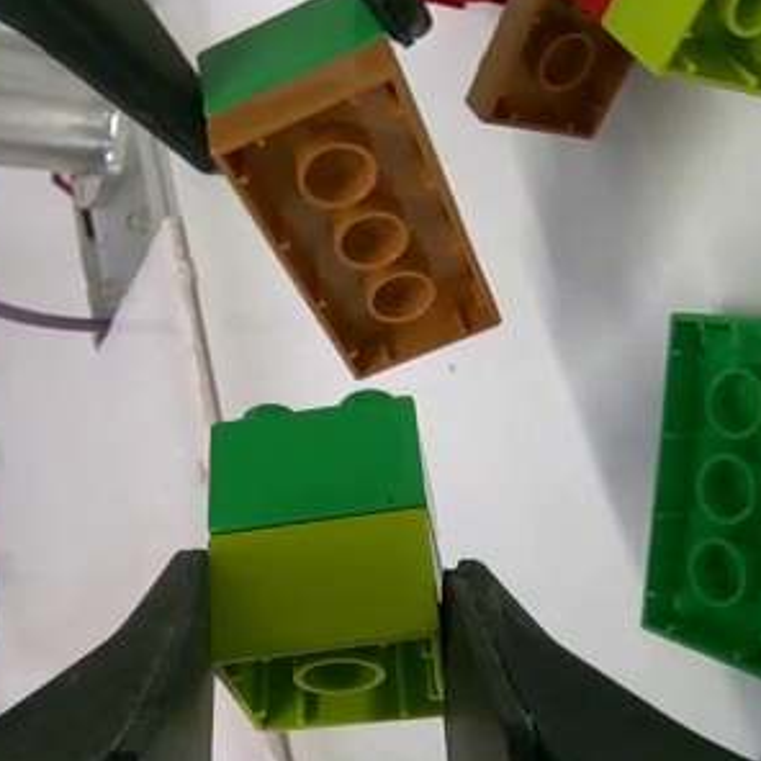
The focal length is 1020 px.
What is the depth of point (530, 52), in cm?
21.2
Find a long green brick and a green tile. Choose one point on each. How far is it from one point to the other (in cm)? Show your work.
Long green brick: pixel (250, 62), depth ≈ 16.6 cm
Green tile: pixel (754, 384), depth ≈ 18.1 cm
Offset in the image plane ≈ 10.3 cm
Depth offset = 18.1 - 16.6 = 1.5 cm
Straight-line distance = sqrt(offset in the image plane^2 + depth offset^2) = sqrt(10.3^2 + 1.5^2) = 10.4 cm
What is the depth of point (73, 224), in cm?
60.1
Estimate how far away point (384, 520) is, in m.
0.141
